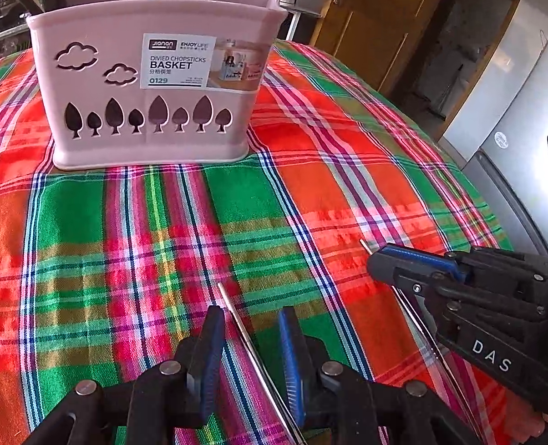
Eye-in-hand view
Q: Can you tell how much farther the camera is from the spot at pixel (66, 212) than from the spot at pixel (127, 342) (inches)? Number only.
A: 1.0
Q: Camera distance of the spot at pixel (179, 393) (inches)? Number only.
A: 2.4
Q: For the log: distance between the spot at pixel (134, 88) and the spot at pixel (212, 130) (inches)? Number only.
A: 2.4
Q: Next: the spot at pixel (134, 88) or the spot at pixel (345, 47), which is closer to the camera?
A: spot at pixel (134, 88)
